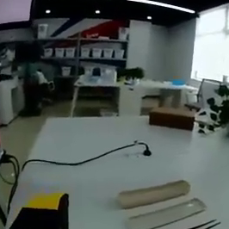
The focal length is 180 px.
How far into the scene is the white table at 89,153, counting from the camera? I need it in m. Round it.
0.81 metres
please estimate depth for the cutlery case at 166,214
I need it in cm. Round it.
45 centimetres
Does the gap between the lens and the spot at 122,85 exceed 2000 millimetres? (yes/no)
yes
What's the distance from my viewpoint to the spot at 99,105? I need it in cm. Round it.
471 centimetres
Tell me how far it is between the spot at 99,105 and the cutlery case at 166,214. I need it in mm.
4333 millimetres
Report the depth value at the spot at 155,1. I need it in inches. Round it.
154 inches
